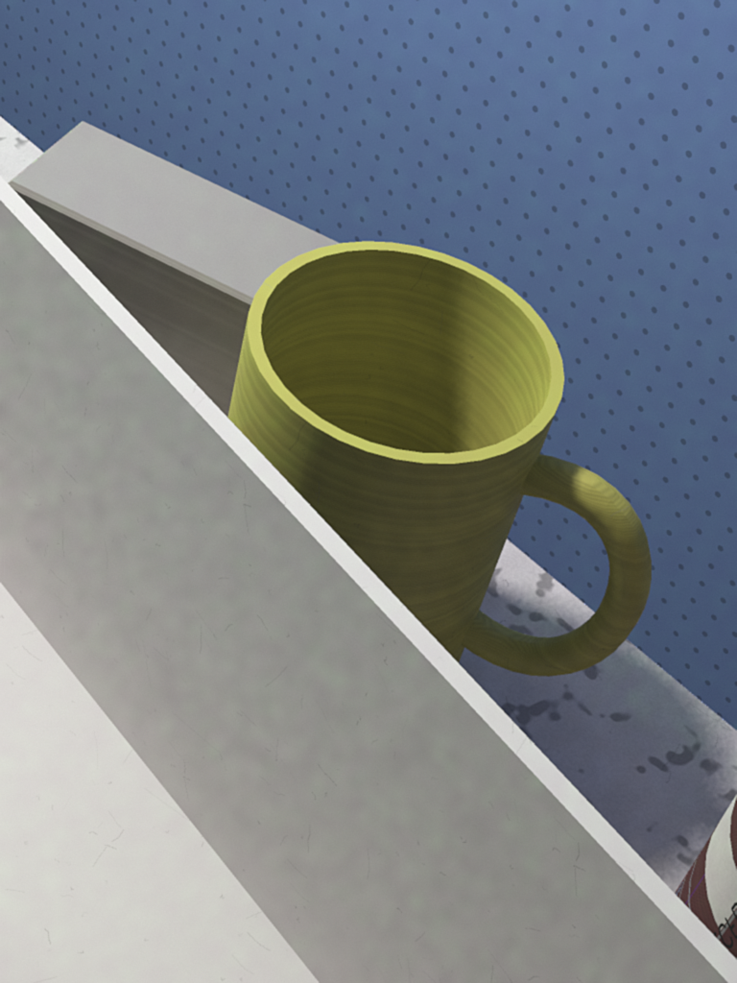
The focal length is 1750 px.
I need to know: is the mug @ (428, 391) over 100 cm from the camera? Yes or no?
no

Report the depth value at the spot at (467, 971).
The depth of the spot at (467, 971) is 33.9 cm.

Now determine: the spot at (56, 780) or the spot at (291, 688), which is farther from the camera?
Comparing the spot at (291, 688) and the spot at (56, 780), the more distant object is the spot at (56, 780).

Depth estimate for the spot at (550, 932), please.
The distance from the camera to the spot at (550, 932) is 31.2 cm.

need distance the mug @ (428, 391) to the spot at (258, 443)
Straight-line distance, the mug @ (428, 391) to the spot at (258, 443): 7.1 cm.

